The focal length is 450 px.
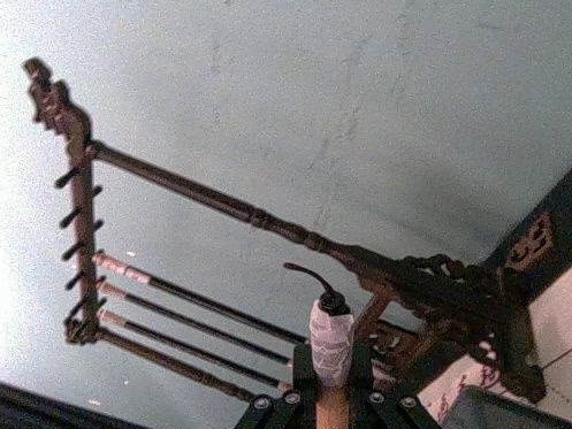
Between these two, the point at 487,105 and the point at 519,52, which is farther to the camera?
the point at 487,105

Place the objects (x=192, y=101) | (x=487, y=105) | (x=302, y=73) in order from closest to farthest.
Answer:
(x=487, y=105) < (x=302, y=73) < (x=192, y=101)

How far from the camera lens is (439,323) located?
290 millimetres

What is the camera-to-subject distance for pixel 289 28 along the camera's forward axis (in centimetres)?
32.9

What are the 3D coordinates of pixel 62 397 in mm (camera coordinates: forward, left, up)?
(1033, 497, -409)

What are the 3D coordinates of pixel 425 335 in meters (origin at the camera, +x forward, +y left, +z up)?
(0.336, -0.105, -0.091)

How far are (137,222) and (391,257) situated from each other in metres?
0.293

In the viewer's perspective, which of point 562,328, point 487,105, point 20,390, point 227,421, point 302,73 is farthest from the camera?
point 20,390

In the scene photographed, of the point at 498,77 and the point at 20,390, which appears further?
the point at 20,390

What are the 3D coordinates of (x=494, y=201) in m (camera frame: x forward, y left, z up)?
(0.378, -0.179, 0.011)

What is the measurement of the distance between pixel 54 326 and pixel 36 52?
1.773 feet

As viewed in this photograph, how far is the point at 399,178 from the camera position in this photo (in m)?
0.392

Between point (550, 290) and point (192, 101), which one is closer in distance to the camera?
point (550, 290)

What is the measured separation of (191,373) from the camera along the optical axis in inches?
18.83

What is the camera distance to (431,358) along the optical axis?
443mm

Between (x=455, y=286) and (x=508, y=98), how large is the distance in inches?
5.56

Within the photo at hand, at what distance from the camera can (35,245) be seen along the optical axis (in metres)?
0.634

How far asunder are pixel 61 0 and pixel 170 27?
3.67 inches

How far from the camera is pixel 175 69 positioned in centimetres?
38.0

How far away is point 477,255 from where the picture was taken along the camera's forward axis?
0.425 m

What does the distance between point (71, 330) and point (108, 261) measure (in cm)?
16.8

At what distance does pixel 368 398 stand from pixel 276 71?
0.895 ft

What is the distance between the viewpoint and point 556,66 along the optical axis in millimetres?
292
